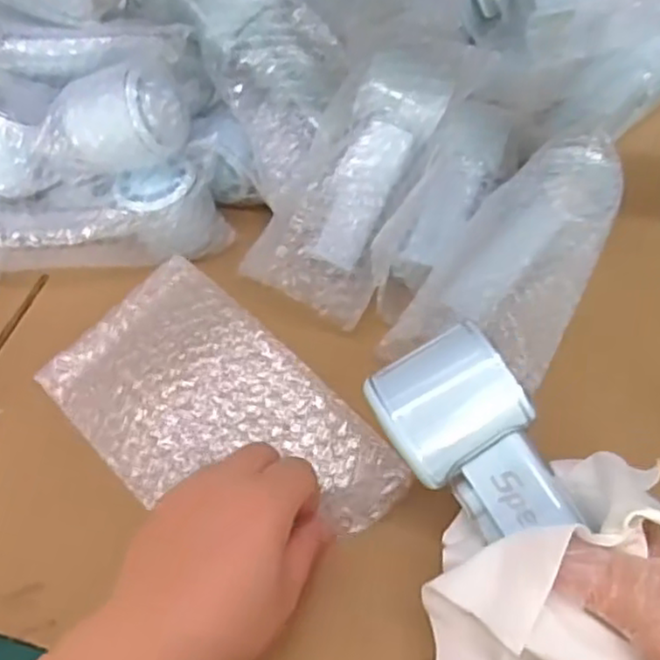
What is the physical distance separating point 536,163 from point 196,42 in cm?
25.1

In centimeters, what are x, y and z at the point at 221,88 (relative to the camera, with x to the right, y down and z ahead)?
(-7.8, -17.4, 50.0)

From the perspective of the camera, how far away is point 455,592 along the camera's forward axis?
281 mm

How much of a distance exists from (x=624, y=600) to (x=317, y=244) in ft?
0.847

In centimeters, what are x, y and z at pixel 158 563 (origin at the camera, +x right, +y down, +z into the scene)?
(-7.5, 10.2, 30.2)

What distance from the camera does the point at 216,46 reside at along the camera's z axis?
489 millimetres

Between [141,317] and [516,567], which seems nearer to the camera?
[516,567]

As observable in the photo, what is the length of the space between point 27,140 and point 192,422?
0.695 ft

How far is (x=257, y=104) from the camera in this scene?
483mm

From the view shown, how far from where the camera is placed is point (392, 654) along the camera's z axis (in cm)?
34.0

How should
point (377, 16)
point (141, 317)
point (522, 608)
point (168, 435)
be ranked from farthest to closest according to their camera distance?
1. point (377, 16)
2. point (141, 317)
3. point (168, 435)
4. point (522, 608)

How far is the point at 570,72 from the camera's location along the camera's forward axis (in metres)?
0.533

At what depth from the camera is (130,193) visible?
463mm

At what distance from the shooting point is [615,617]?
255 millimetres

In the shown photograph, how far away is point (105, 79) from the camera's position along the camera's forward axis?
42.9 cm

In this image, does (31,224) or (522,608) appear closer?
(522,608)

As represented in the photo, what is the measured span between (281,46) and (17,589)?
375 mm

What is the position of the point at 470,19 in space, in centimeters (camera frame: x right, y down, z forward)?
(11.6, -25.7, 57.6)

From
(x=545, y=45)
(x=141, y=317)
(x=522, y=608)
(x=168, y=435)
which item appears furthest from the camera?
(x=545, y=45)

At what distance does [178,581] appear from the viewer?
11.63 inches

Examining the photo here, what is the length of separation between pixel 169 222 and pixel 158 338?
0.085m

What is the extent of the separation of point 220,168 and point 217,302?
0.121 metres

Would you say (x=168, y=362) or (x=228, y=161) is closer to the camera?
(x=168, y=362)
